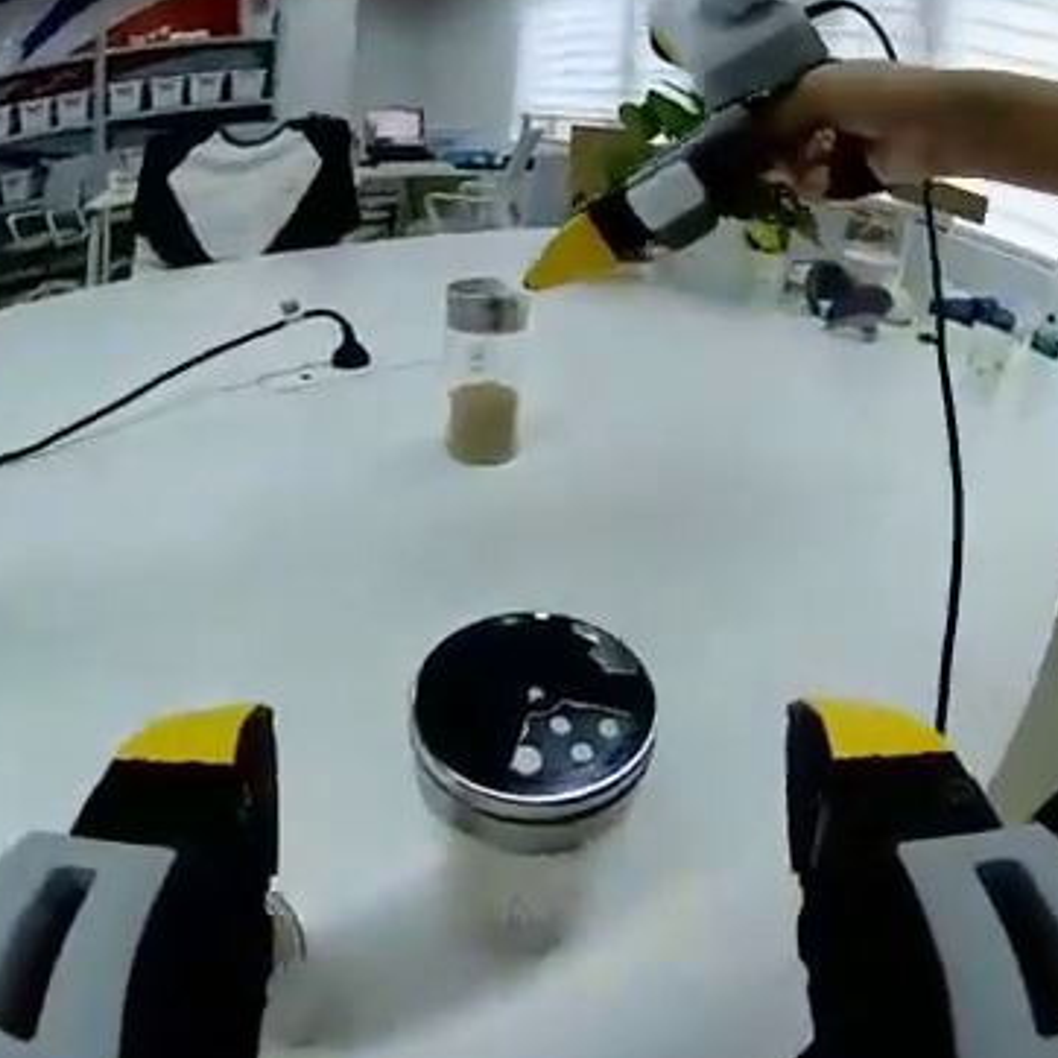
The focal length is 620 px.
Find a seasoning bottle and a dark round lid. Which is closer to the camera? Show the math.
Seasoning bottle: at (489, 314), depth ≈ 38.9 cm
Dark round lid: at (533, 702), depth ≈ 12.0 cm
Compare the depths: 12.0 < 38.9
Answer: dark round lid
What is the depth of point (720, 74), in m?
0.226
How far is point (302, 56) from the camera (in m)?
4.018
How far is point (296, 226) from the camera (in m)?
1.081
